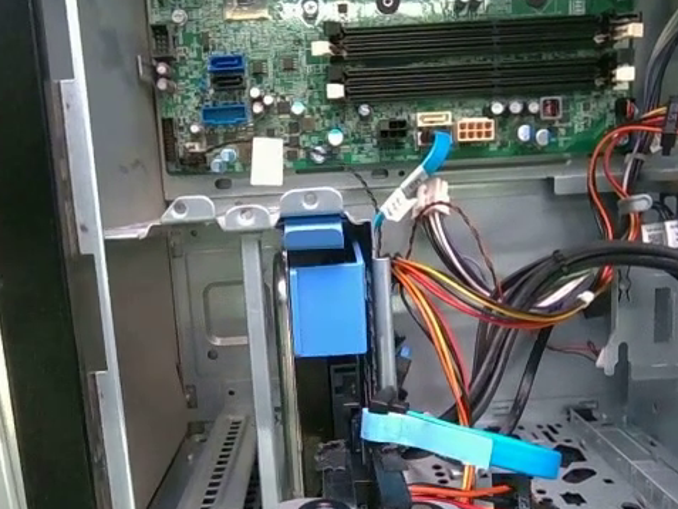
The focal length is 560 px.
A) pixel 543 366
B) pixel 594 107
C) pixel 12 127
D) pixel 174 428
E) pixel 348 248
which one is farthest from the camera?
pixel 543 366

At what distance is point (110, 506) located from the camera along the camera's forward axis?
0.504 ft

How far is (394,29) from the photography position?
0.945ft

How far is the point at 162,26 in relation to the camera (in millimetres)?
281

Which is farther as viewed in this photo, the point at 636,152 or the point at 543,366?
the point at 543,366

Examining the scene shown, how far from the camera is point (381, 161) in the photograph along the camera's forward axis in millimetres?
299

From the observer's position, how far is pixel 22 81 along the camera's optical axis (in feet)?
0.441

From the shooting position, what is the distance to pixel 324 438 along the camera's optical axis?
0.171 meters

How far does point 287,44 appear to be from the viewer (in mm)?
291

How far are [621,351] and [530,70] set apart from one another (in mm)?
148

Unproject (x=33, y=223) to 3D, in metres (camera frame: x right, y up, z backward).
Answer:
(-0.077, 0.008, -0.138)

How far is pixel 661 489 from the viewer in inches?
9.28

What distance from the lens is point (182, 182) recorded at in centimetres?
30.1

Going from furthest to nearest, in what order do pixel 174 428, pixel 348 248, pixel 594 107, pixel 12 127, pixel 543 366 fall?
1. pixel 543 366
2. pixel 594 107
3. pixel 174 428
4. pixel 348 248
5. pixel 12 127

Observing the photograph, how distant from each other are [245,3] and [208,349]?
0.188 meters

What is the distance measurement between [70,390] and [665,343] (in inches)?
10.26

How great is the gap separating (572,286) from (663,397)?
77 millimetres

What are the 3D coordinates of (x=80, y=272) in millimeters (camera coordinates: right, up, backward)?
(-69, -5, -147)

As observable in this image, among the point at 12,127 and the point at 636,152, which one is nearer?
the point at 12,127

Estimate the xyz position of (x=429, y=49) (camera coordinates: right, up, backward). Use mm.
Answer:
(46, 104, -289)

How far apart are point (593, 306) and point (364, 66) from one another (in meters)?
0.183

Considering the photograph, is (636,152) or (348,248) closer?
(348,248)

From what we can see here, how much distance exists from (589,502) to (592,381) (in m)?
0.101
